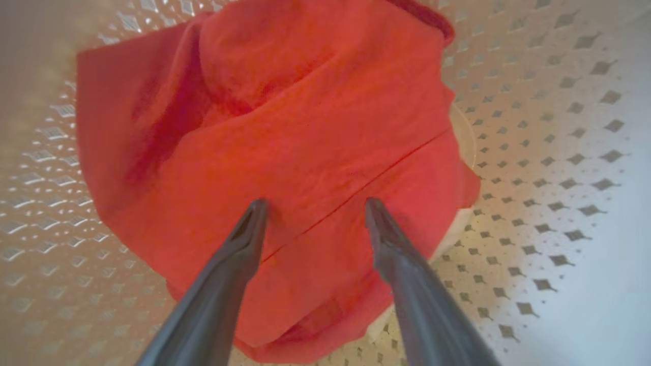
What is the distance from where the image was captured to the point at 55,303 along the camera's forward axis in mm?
132

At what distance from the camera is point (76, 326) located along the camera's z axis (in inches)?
5.30

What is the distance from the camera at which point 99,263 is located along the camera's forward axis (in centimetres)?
15.8

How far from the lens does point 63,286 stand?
0.14 m

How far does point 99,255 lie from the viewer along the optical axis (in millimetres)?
158

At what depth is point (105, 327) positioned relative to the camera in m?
0.15

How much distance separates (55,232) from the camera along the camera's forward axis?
0.434ft

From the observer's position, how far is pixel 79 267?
146mm

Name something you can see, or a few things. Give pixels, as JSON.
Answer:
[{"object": "perforated basket wall", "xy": [534, 152]}, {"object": "clothing", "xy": [305, 127]}]
